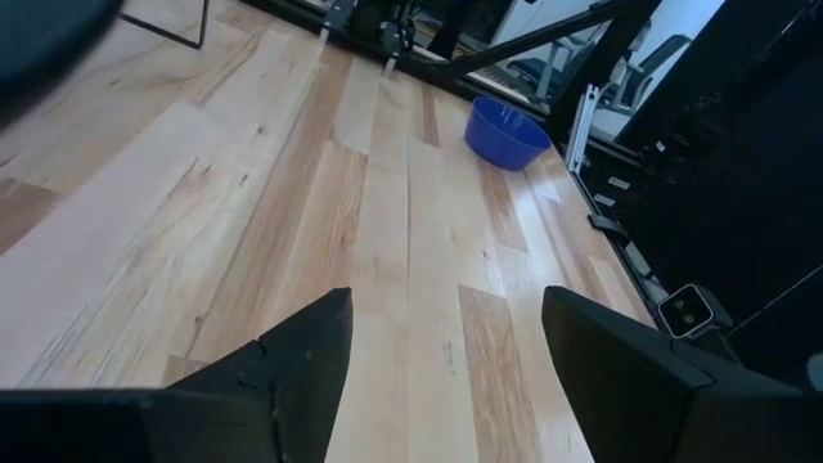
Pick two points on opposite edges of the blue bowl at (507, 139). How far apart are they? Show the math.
Physical size: about 10.0 cm
Opposite edges: (470, 119), (539, 154)
Apparent size = sqrt((539 - 470)^2 + (154 - 119)^2) = 77 px
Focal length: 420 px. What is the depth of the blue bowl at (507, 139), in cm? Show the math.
Depth = focal length * physical size / apparent size = 420 * 10.0 / 77 = 54.5 cm
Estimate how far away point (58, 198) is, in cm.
24.1
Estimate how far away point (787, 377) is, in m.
1.768
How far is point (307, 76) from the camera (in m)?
0.509
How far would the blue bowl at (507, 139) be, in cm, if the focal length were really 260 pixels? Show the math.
Depth = focal length * physical size / apparent size = 260 * 10.0 / 77 = 33.8 cm
